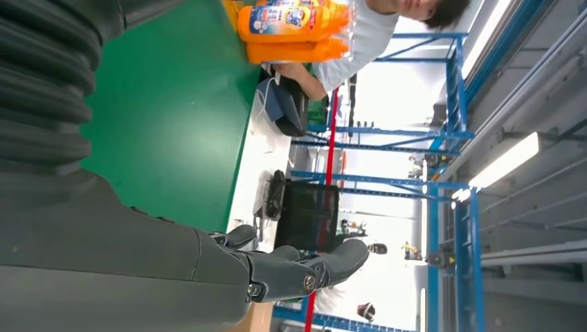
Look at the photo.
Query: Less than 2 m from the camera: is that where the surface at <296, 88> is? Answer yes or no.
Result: yes
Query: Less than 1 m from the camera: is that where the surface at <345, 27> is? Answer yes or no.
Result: yes
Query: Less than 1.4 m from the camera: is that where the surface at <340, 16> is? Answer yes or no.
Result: yes
